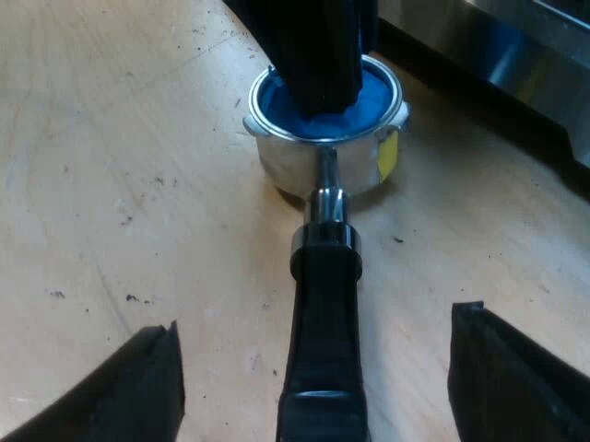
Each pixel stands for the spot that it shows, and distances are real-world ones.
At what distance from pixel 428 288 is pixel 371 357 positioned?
37 mm

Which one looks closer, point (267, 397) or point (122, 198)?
point (267, 397)

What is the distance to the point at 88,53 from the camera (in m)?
0.29

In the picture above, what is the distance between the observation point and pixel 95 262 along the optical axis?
0.22 meters

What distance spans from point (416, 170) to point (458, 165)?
19 mm

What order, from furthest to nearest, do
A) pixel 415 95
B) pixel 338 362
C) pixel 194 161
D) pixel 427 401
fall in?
pixel 415 95 → pixel 194 161 → pixel 427 401 → pixel 338 362

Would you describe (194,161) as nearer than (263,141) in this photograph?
No

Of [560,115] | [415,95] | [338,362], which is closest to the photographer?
[338,362]

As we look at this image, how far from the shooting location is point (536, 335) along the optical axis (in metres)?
0.20

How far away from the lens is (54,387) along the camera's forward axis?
19.1 cm

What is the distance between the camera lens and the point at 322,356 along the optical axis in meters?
0.17

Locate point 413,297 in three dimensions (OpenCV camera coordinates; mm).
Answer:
(41, 25, 212)

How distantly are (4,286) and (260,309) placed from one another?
97mm

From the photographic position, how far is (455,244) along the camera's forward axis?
0.742 ft

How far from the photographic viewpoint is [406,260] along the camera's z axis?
22.1 centimetres

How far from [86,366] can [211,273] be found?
0.178ft

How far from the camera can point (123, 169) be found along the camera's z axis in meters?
0.25

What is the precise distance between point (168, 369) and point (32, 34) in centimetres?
26.7

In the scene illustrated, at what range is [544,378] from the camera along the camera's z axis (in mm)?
84

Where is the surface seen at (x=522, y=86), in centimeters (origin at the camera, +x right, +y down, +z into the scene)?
(9.0, -6.0, 23.4)

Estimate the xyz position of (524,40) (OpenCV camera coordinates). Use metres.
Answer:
(0.088, -0.076, 0.225)

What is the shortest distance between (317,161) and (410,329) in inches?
2.74

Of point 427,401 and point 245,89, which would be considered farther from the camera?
point 245,89
